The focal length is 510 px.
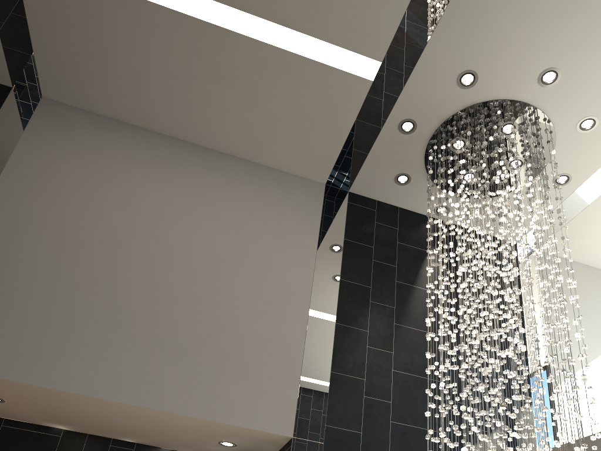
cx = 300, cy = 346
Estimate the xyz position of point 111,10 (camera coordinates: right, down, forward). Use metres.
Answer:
(-1.69, -3.00, 4.52)

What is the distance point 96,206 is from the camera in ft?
16.6

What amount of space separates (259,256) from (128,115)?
6.97ft

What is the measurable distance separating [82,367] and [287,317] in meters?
1.97

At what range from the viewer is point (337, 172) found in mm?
5871

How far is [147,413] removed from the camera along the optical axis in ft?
14.7

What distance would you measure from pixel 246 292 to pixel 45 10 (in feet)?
10.2

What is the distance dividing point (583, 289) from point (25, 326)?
6443mm

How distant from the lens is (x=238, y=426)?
14.8ft

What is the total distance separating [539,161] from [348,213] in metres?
2.10

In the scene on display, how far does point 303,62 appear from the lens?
15.5 feet

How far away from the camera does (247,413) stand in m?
4.60

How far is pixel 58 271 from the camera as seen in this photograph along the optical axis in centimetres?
465

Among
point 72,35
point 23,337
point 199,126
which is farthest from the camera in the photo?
point 199,126

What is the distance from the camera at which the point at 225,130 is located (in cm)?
552

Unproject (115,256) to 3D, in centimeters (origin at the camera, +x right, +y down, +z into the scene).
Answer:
(-178, -87, 487)

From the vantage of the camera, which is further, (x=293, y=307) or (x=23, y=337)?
(x=293, y=307)

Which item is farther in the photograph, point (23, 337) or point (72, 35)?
point (72, 35)

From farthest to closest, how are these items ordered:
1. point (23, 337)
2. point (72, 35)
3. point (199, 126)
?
point (199, 126) → point (72, 35) → point (23, 337)

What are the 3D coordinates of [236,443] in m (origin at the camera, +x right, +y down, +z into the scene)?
(-0.64, 0.95, 5.01)

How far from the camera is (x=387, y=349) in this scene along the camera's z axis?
17.4 feet

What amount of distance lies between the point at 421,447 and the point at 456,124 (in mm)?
3257
